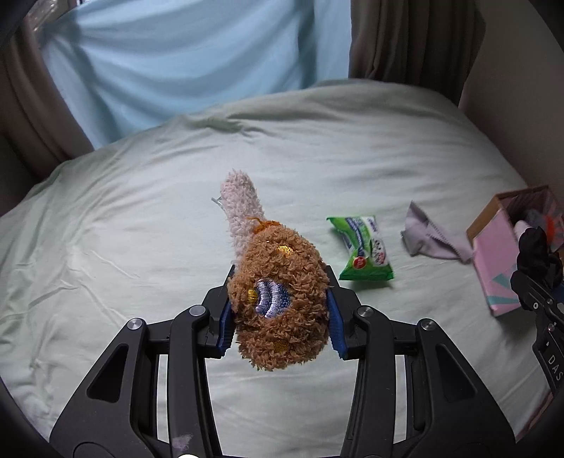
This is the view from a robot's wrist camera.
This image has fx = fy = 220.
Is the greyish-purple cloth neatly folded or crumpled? It is crumpled.
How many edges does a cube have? Twelve edges
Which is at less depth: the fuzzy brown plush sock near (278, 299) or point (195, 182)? The nearer one is the fuzzy brown plush sock near (278, 299).
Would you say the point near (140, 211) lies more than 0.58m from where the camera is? No.
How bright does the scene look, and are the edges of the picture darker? The lighting is rather dim and muted, with darker areas around the edges.
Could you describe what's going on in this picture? A black two-fingered gripper is over a fuzzy brown item with a paler fuzzy end, above a surface covered by a pale sheet. A shiny green packet, a crumpled greyish-purple cloth and a box lie off to the right. Light blue fabric and dark drapes hang in the background.
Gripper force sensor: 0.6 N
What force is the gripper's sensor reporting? 0.6 N
